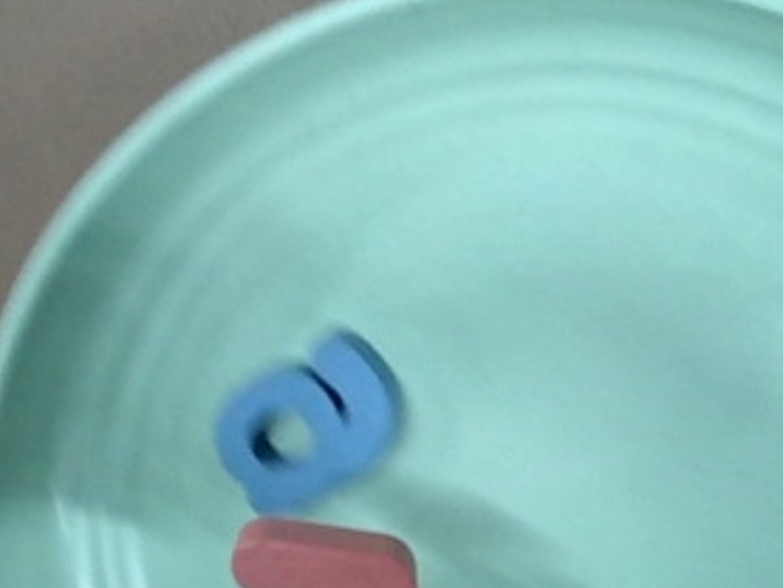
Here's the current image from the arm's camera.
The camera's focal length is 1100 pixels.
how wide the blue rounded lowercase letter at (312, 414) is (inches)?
Looks like 0.9 inches.

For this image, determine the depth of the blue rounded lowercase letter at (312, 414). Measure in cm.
19.0 centimeters.

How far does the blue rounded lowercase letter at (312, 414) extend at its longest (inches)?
I'd put the blue rounded lowercase letter at (312, 414) at 1.3 inches.

